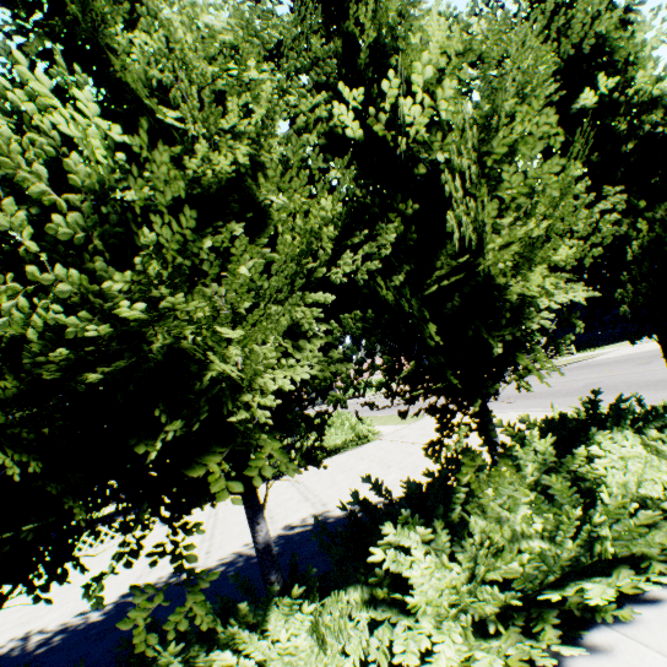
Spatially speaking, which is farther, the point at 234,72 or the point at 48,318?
the point at 234,72

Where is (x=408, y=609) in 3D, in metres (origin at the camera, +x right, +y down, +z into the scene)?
(0.60, 2.21, 3.05)

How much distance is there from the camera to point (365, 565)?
347cm

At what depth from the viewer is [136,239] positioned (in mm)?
2455

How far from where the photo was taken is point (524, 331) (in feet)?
11.8

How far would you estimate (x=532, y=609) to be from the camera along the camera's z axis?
9.98ft

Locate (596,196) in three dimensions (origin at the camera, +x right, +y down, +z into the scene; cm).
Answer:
(329, -170, 480)

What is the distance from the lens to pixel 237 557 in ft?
25.1

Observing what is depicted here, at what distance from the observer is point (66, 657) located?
576cm

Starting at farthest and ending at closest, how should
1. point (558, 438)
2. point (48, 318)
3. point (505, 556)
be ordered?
1. point (558, 438)
2. point (505, 556)
3. point (48, 318)

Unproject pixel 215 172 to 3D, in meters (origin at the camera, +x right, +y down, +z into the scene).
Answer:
(-0.84, -1.15, 2.87)

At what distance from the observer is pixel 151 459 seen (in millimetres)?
2477

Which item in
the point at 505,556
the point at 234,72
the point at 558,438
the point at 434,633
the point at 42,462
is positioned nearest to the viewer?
the point at 42,462

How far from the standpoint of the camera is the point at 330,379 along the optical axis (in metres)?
2.79

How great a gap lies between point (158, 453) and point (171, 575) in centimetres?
707

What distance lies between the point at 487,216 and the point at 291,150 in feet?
5.57

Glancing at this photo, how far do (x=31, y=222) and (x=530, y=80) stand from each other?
4.31 meters

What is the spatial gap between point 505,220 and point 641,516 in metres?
2.78

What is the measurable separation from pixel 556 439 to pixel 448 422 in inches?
69.9

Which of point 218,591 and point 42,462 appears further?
point 218,591

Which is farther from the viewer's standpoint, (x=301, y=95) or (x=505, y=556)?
(x=301, y=95)

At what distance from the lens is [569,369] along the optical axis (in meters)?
19.3

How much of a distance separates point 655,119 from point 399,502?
557 cm
